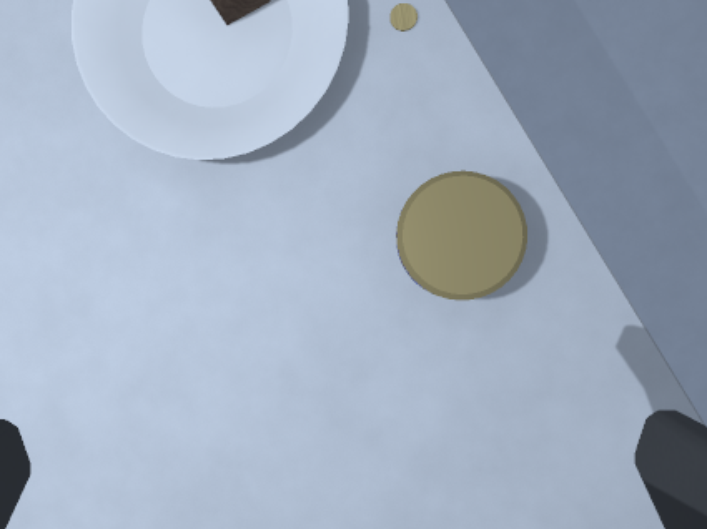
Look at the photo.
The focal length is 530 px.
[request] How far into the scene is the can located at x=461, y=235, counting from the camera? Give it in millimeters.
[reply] That's 341 mm.
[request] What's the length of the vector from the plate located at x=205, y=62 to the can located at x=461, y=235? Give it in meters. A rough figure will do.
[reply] ~0.23 m
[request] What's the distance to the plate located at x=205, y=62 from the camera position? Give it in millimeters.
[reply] Somewhere near 391 mm.
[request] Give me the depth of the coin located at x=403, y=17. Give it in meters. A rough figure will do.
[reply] 0.38 m, roughly.
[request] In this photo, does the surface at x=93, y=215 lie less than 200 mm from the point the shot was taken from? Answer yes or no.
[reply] No
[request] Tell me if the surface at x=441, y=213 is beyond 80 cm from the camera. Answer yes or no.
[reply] No
